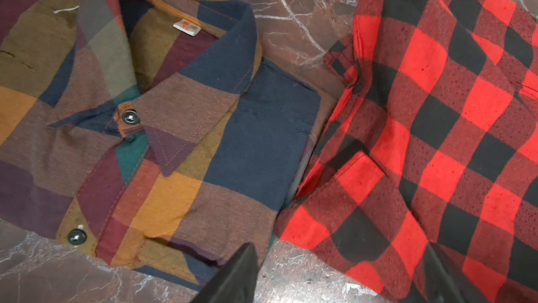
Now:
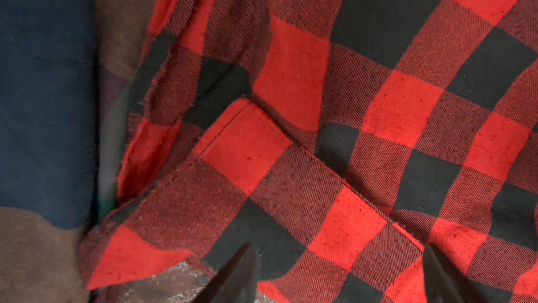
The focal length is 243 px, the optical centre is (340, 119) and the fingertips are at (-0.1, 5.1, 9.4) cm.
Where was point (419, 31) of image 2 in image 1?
[450, 131]
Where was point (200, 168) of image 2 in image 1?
[337, 185]
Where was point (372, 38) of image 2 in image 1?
[428, 133]
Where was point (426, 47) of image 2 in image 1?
[454, 139]
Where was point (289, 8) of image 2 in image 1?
[398, 116]
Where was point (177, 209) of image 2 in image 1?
[325, 202]
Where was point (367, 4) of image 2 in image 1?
[428, 120]
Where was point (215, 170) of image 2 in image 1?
[343, 187]
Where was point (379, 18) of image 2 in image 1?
[433, 126]
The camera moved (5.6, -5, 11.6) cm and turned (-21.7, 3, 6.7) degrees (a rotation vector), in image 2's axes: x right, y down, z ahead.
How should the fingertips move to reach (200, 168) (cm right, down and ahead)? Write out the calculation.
Match in image 1: (337, 185)
Lens distortion: small
With the camera's turn undone = (337, 185) rotated by (21.7, -3, -6.7) degrees = (327, 92)
Parallax in x = 327 − 200 = 127 px
Pixels from centre = 327 − 340 = -13 px
Depth = (focal length × move right − pixels from centre × move ahead) ÷ parallax = (243 × 5.6 − (-13) × 11.6) ÷ 127 = (1360.8 − (-150.8)) ÷ 127 = 1511.6 ÷ 127 = 11.9 cm
Right of the camera ≈ -6.9 cm
Down from the camera ≈ 2.2 cm
Offset = (right, down, depth) − fingertips = (-6.9, 2.2, 11.9) − (-0.1, 5.1, 9.4) = (-6.8, -2.9, 2.5) cm
Would closing now pinch that exact spot? no
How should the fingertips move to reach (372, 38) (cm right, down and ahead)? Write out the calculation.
Match in image 1: (428, 133)
Lens distortion: small
With the camera's turn undone = (428, 133) rotated by (21.7, -3, -6.7) degrees = (414, 29)
Parallax in x = 414 − 372 = 42 px
Pixels from centre = 414 − 340 = 74 px
Depth = (focal length × move right − pixels from centre × move ahead) ÷ parallax = (243 × 5.6 − 74 × 11.6) ÷ 42 = (1360.8 − 858.4) ÷ 42 = 502.4 ÷ 42 = 12.0 cm
Right of the camera ≈ 1.6 cm
Down from the camera ≈ -3.8 cm
Offset = (right, down, depth) − fingertips = (1.6, -3.8, 12.0) − (-0.1, 5.1, 9.4) = (1.7, -8.9, 2.6) cm
Would closing now pinch that exact spot? no
